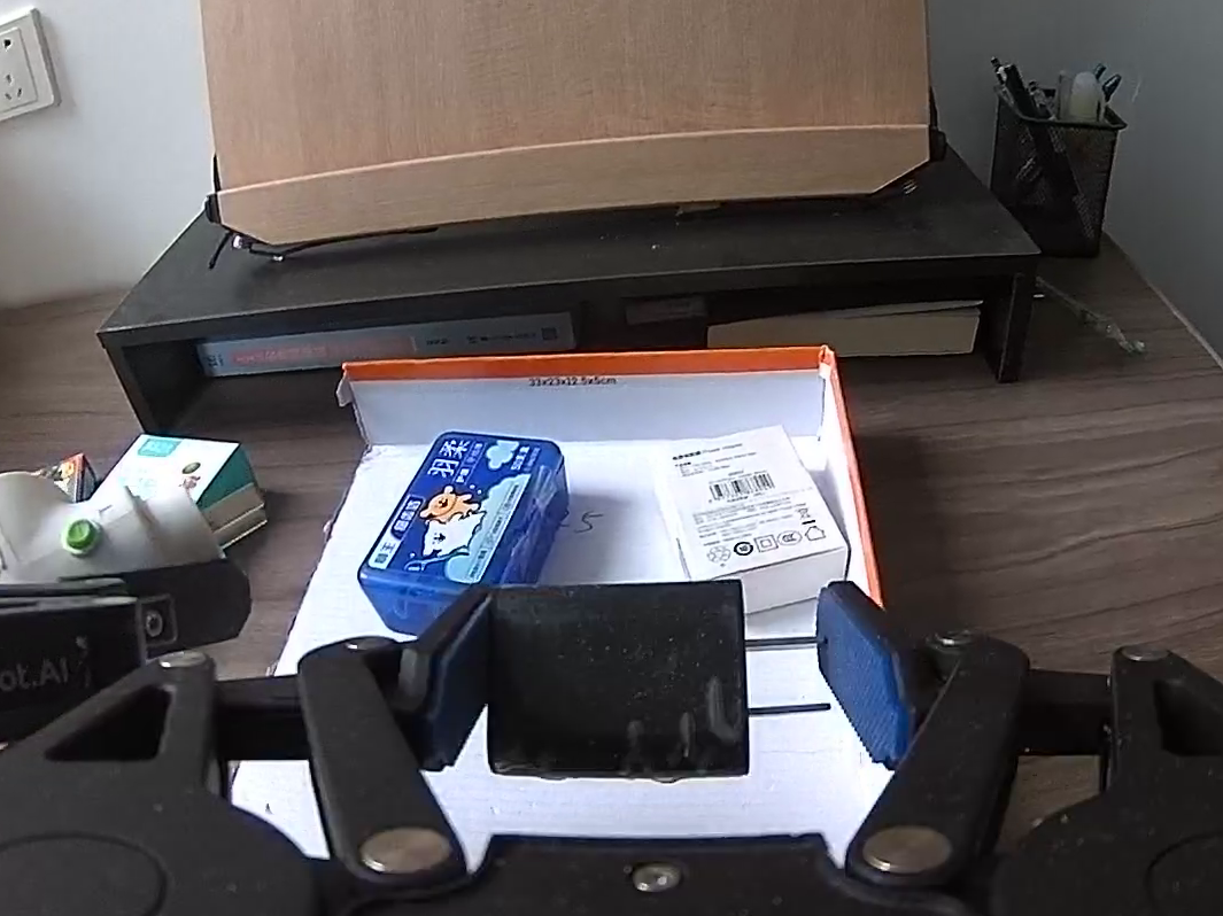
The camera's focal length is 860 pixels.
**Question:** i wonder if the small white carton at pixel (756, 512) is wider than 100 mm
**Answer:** No.

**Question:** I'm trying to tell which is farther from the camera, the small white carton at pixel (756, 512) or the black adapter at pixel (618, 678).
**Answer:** The small white carton.

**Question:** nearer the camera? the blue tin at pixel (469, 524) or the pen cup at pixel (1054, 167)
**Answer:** The blue tin.

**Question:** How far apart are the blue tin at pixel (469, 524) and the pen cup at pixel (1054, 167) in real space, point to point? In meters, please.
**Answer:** 0.415 m.

